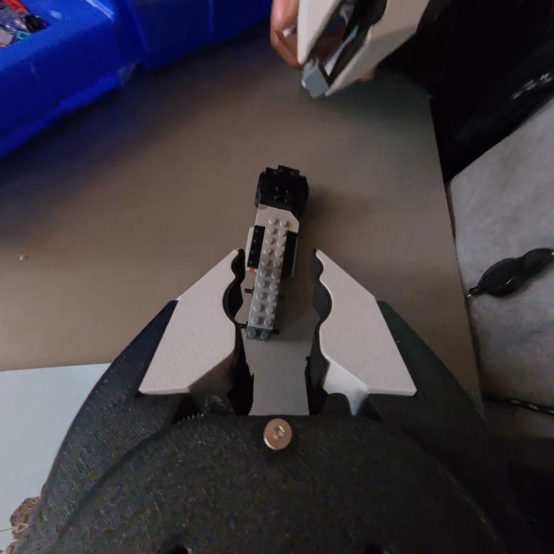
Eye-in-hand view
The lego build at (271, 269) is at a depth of 0.16 m.
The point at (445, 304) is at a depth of 0.20 m.
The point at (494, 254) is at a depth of 0.19 m.
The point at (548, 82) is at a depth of 0.20 m.
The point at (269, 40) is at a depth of 0.25 m.
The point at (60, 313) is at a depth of 0.14 m.
